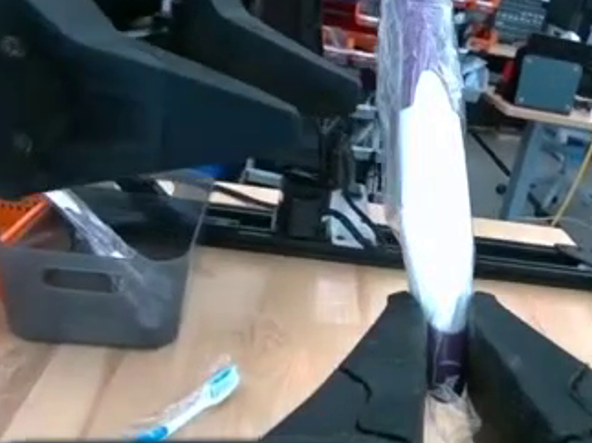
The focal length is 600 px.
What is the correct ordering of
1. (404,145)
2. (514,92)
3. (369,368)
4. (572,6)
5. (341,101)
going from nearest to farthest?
(369,368) < (404,145) < (341,101) < (514,92) < (572,6)

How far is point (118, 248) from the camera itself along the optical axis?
1.743 feet

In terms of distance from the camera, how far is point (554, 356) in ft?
0.24

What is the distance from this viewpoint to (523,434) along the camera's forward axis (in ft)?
0.21

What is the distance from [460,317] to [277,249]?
553 millimetres

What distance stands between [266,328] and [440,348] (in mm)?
435

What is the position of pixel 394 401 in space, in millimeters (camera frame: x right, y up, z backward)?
(11, -20, -64)

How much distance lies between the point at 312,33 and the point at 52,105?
37.7cm

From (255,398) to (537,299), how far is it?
34.9cm

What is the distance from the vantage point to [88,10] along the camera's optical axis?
16.4 centimetres

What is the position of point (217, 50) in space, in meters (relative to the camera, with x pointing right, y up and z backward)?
(-0.026, 0.059, -0.208)

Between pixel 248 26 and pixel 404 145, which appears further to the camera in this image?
pixel 248 26

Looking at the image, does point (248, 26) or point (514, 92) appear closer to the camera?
point (248, 26)

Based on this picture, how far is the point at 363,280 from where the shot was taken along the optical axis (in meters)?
0.62

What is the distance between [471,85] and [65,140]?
2.15 meters

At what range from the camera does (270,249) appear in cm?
64.7

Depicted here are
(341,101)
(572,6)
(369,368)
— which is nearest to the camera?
(369,368)

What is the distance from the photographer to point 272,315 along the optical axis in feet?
1.77

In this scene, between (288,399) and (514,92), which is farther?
(514,92)

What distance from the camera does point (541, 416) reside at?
6.0 centimetres

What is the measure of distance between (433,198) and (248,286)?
48.6 centimetres

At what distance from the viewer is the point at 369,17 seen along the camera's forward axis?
2145 mm

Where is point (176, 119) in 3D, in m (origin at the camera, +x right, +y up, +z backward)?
(-0.030, 0.026, -0.159)
